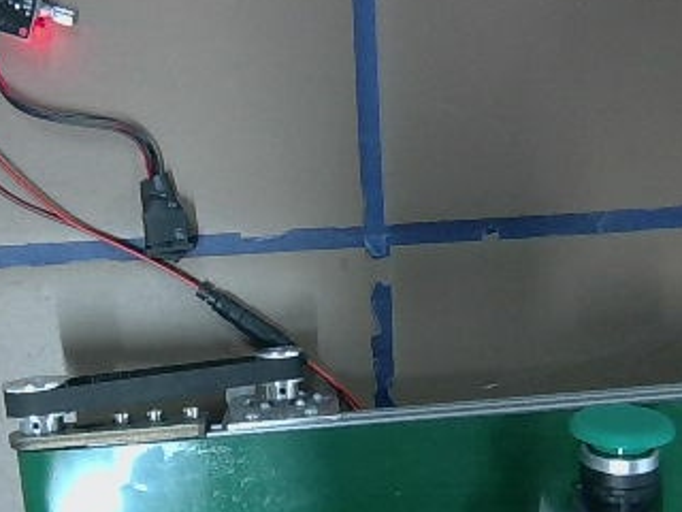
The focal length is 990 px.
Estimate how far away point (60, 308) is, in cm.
46.4
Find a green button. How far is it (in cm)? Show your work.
Pixel: (612, 427)
Edge pixels: (572, 429), (674, 429)
Span in the image = 674 - 572 = 102 px
True span ≈ 3.8 cm
Distance from the camera = focal length · true span / span in the image = 990 · 3.8 / 102 = 36.9 cm
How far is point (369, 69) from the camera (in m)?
0.444
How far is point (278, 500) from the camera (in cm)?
40.7
